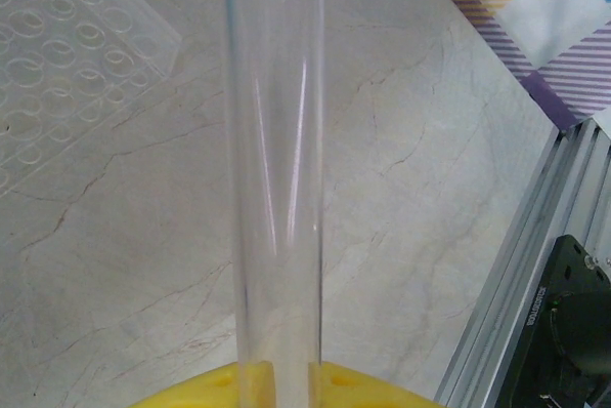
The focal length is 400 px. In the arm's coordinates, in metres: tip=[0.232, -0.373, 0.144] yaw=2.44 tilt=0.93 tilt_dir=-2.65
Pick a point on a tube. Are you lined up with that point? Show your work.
Tube: pixel (275, 21)
Going straight down, the gripper lands at: (167, 390)
Error right in the picture ~ 0.044 m
Error up in the picture ~ 0.236 m
Picture right, in the arm's axes = (cos(yaw), sin(yaw)) = (cos(2.44), sin(2.44)) = (-0.764, 0.645)
Picture up, in the arm's axes = (-sin(yaw), cos(yaw)) = (-0.645, -0.764)
Move = error right * picture right + error up * picture up = 0.044 * (-0.764, 0.645) + 0.236 * (-0.645, -0.764) = (-0.186, -0.152) m
Target = tip + move = (0.232, -0.373) + (-0.186, -0.152) = (0.046, -0.525) m
Length of the move = sqrt((-0.186)**2 + (-0.152)**2) = 0.240 m
Lined up (within 0.02 m)? 0.240 >= 0.02, so no
